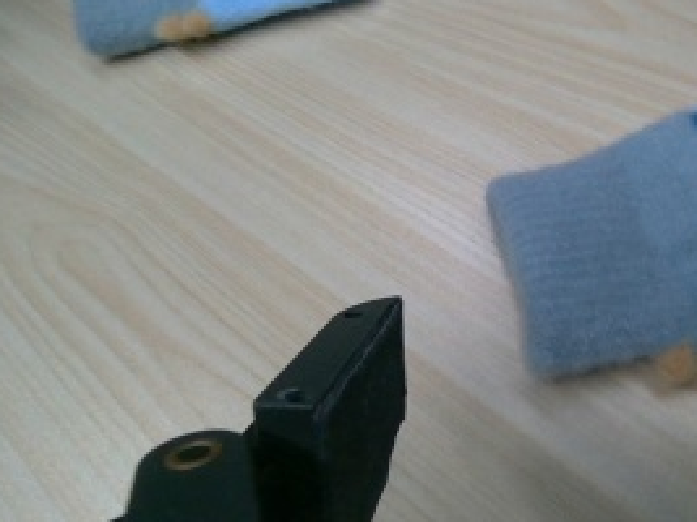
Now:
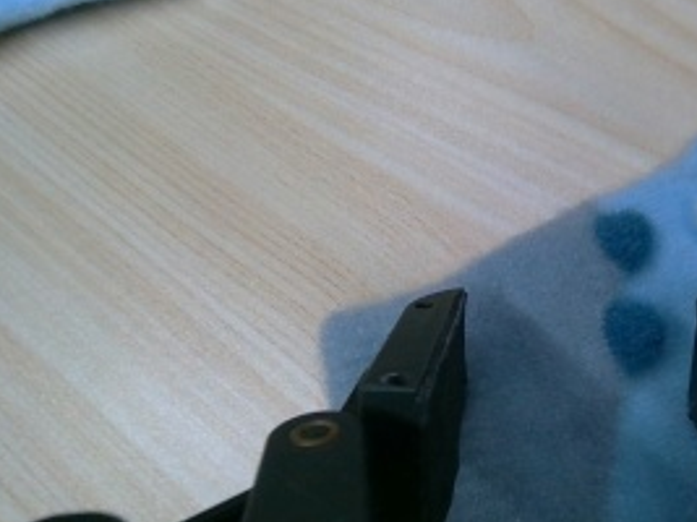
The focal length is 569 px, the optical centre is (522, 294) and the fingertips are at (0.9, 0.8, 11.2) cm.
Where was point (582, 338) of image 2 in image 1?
[690, 186]
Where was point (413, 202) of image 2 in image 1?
[543, 127]
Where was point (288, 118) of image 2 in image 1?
[442, 79]
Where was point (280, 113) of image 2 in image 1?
[436, 76]
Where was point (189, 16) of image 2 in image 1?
[363, 21]
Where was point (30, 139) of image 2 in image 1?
[241, 97]
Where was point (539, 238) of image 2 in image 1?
[649, 130]
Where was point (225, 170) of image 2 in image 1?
[394, 112]
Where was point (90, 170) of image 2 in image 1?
[288, 115]
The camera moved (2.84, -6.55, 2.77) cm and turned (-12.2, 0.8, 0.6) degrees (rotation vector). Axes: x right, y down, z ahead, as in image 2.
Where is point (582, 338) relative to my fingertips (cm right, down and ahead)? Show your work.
In image 1: (690, 186)
Lens distortion: small
Corrected for the turn = (690, 186) rotated by (12.2, -0.8, -0.6) degrees = (690, 52)
Disparity in y = 52 - 338 = -286 px
Pixels from centre = 52 - 294 = -242 px
Depth = (focal length * move down - pixels from centre * move ahead) / disparity = (569 * (-6.55) - (-242) * 2.77) / (-286) = (-3726.95 - (-670.34)) / (-286) = -3056.61 / (-286) = 10.7 cm
Right of the camera = (x - centre x) * depth / focal length = (582 - 522) * 10.7 / 569 = 1.1 cm
Down from the camera = (y - centre y) * depth / focal length = (338 - 294) * 10.7 / 569 = 0.8 cm
Offset = (right, down, depth) - fingertips = (1.1, 0.8, 10.7) - (0.9, 0.8, 11.2) = (0.2, 0.0, -0.5) cm
Between the fingers? yes
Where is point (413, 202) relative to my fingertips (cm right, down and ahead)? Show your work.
In image 1: (543, 127)
Lens distortion: small
Corrected for the turn = (543, 127) rotated by (12.2, -0.8, -0.6) degrees = (534, -16)
Disparity in y = -16 - 202 = -218 px
Pixels from centre = -16 - 294 = -310 px
Depth = (focal length * move down - pixels from centre * move ahead) / disparity = (569 * (-6.55) - (-310) * 2.77) / (-218) = (-3726.95 - (-858.7)) / (-218) = -2868.25 / (-218) = 13.2 cm
Right of the camera = (x - centre x) * depth / focal length = (413 - 522) * 13.2 / 569 = -2.5 cm
Down from the camera = (y - centre y) * depth / focal length = (202 - 294) * 13.2 / 569 = -2.1 cm
Offset = (right, down, depth) - fingertips = (-2.5, -2.1, 13.2) - (0.9, 0.8, 11.2) = (-3.4, -2.9, 2.0) cm
Between the fingers? no
